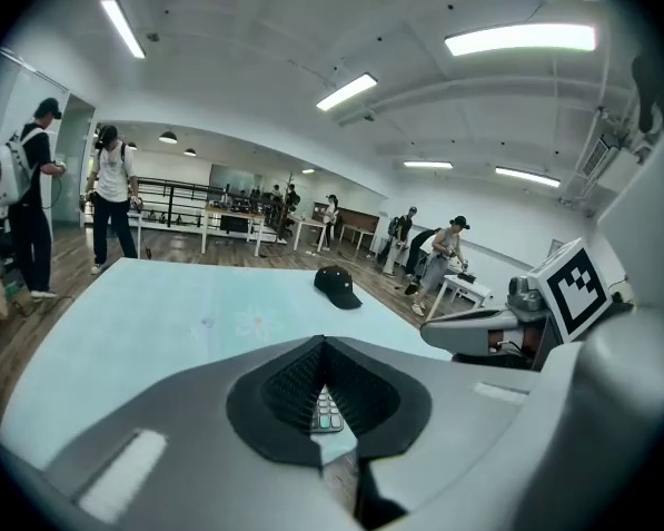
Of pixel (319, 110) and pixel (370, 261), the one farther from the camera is pixel (370, 261).
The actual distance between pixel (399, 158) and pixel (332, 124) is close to 2.3 m.
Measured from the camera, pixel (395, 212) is 5.2 m away.
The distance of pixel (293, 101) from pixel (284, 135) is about 0.8 m.
